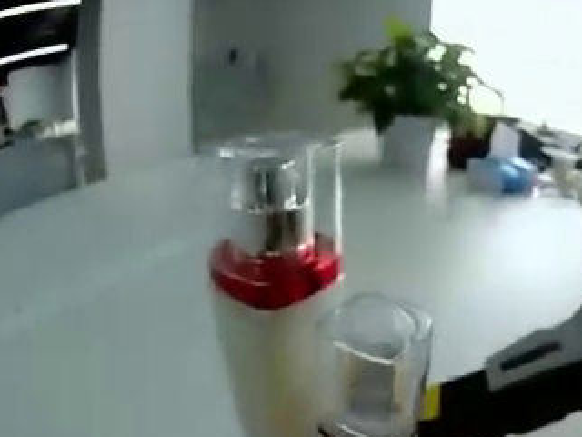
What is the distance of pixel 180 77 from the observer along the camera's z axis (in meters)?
2.619

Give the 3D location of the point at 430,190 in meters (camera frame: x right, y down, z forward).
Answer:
(0.261, -0.060, 0.701)

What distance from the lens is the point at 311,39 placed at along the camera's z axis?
2583mm

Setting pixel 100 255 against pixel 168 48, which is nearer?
pixel 100 255

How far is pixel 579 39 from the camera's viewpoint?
1525mm

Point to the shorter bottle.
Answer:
(373, 397)

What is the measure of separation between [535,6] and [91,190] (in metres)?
2.277

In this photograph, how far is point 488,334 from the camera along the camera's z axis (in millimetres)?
274

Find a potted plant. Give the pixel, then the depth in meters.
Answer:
(413, 79), 0.797 meters

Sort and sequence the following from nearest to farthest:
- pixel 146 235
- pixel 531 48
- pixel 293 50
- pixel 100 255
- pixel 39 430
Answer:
pixel 39 430 < pixel 100 255 < pixel 146 235 < pixel 531 48 < pixel 293 50

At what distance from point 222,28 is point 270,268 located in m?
3.384

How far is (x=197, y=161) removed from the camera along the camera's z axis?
1.031m

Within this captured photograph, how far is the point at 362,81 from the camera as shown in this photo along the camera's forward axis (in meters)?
0.857

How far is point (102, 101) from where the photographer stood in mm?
2246

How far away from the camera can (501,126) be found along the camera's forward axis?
2.378ft

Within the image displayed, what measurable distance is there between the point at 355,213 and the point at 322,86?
7.504 ft

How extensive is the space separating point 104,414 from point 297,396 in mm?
172

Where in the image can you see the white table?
[8,325]

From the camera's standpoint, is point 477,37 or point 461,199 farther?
point 477,37

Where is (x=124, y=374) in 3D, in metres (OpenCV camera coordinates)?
(-0.129, 0.108, 0.253)

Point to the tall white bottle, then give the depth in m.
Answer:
[273,288], 0.114 m
